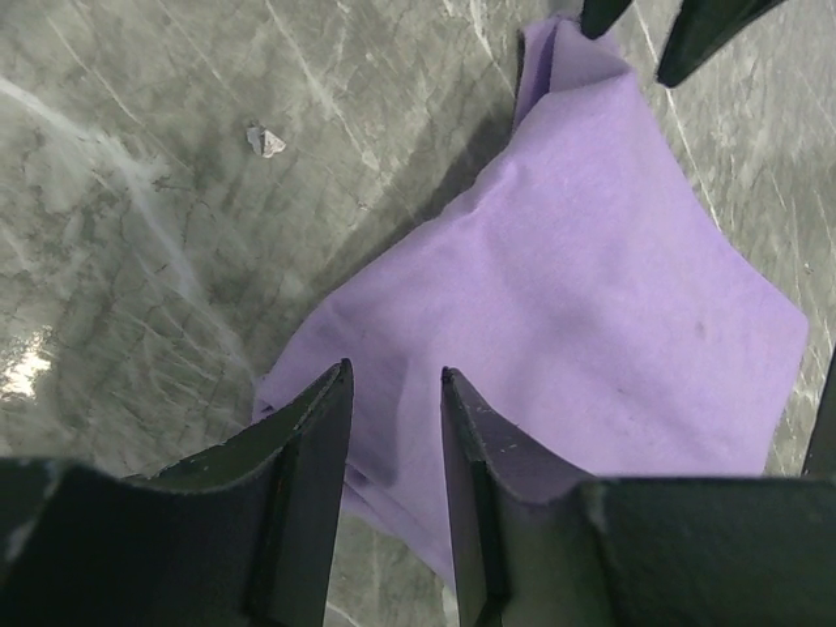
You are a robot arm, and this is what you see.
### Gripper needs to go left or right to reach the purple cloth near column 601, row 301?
My answer: right.

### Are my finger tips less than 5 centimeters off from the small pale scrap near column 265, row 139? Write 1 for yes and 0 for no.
0

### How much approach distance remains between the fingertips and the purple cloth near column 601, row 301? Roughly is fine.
Around 4 centimeters to go.

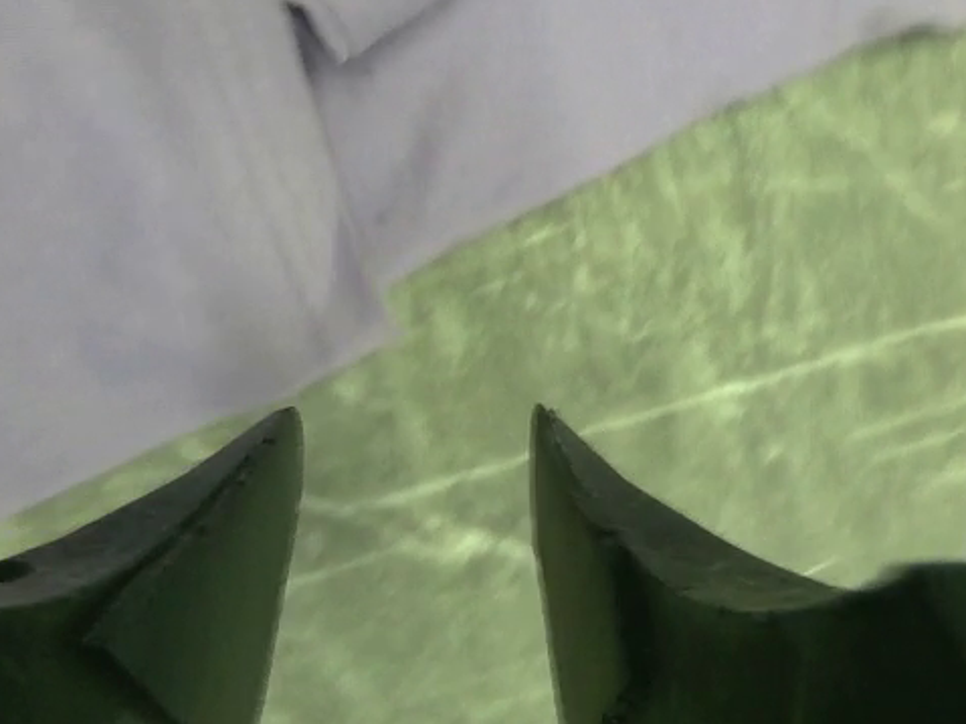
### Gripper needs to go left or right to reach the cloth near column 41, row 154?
My answer: left.

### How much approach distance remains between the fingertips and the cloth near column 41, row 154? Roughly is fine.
Around 6 centimeters to go.

